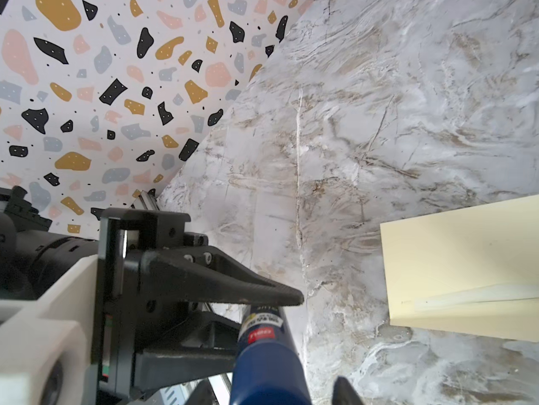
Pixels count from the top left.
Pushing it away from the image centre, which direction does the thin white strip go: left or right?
right
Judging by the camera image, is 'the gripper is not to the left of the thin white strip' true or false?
false
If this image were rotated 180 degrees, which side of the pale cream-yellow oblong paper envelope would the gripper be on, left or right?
right
